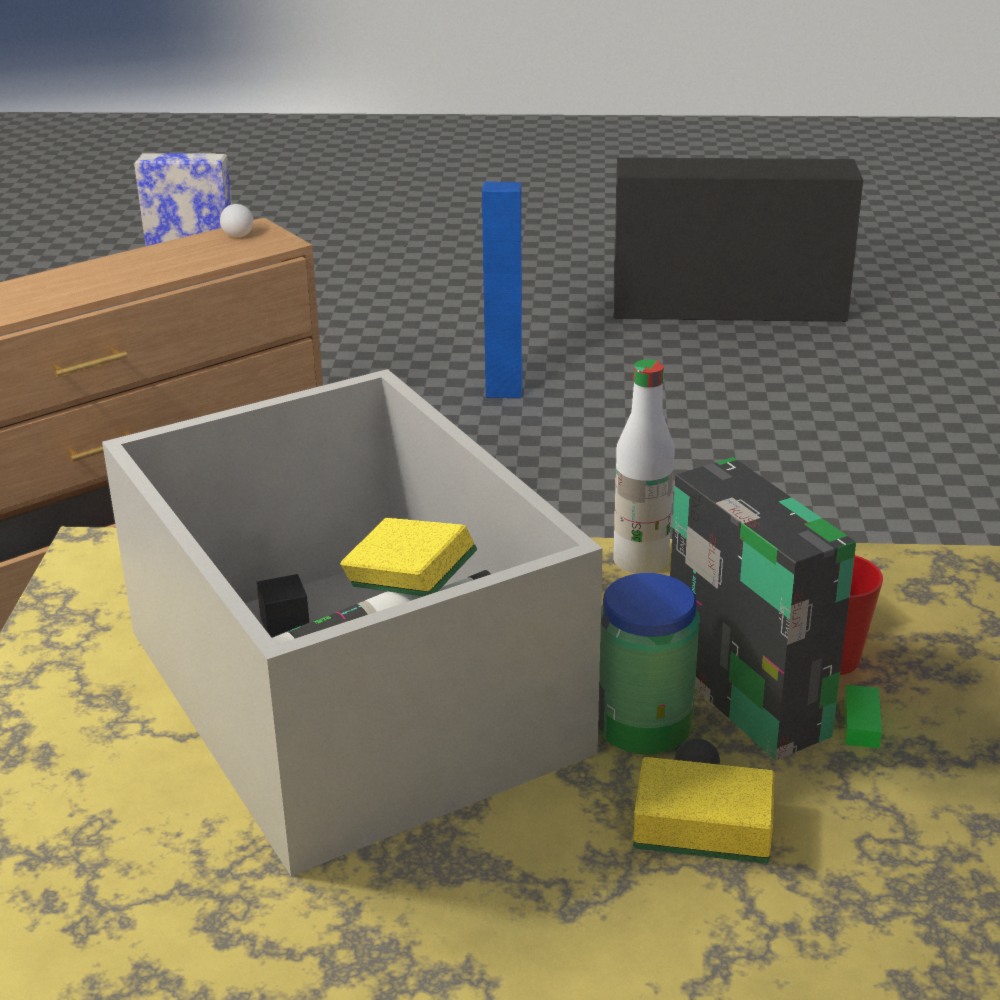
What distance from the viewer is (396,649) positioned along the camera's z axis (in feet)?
4.003

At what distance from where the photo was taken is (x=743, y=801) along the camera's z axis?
4.205 ft

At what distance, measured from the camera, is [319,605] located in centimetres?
160.3

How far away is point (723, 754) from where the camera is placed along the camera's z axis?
1396 millimetres

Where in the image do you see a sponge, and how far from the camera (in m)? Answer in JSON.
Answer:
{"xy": [704, 810], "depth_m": 1.273}

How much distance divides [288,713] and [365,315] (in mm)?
3138

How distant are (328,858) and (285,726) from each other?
0.152 meters

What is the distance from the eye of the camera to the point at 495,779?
134.5 cm

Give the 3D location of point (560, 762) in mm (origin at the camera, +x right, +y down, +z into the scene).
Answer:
(54, 234, 1378)

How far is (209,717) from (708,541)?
47.2 cm

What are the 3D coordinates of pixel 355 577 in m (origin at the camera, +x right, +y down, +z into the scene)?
(-0.130, 0.069, 1.388)

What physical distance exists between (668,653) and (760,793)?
0.141m

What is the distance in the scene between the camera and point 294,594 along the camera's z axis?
5.066 ft

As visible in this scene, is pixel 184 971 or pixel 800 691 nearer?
pixel 184 971

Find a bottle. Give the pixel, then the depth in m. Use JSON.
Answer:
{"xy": [644, 478], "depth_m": 1.592}

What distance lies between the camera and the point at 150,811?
1.340 m

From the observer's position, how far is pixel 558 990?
1.164 meters

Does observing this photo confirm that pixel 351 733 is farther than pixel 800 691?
No

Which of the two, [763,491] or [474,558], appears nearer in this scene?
[763,491]
